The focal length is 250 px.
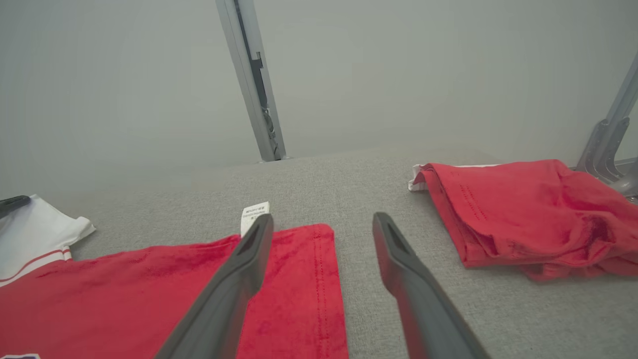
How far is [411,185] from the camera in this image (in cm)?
27.7

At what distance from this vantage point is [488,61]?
60.8cm

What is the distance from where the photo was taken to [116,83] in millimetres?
591

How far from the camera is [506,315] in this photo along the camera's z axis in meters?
0.155

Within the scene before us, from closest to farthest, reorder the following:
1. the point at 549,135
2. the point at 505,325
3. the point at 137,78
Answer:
the point at 505,325
the point at 137,78
the point at 549,135

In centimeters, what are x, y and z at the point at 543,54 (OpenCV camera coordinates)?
(54.7, -30.5, 60.3)

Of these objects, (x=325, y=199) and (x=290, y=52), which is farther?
(x=290, y=52)

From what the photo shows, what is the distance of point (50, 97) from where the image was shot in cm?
59.4

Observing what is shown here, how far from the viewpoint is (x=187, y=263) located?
20.8cm

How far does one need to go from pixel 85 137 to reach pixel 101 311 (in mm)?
683

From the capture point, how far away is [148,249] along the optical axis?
0.223 meters

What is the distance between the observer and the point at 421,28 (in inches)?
22.50

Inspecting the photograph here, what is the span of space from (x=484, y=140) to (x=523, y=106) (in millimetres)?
125

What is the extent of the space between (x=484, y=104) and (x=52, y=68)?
1.056 metres

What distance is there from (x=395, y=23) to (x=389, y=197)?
18.67 inches

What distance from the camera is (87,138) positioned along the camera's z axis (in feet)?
2.129

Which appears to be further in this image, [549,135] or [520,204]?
[549,135]

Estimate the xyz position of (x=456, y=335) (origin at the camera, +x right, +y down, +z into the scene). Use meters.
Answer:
(0.032, 0.036, 0.054)

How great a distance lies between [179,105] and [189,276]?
55.5 cm

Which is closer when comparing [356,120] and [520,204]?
[520,204]

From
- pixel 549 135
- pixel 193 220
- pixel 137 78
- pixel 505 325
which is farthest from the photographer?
pixel 549 135

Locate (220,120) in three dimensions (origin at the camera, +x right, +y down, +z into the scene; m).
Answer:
(-0.252, -0.150, 0.647)

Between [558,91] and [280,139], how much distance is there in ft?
2.460
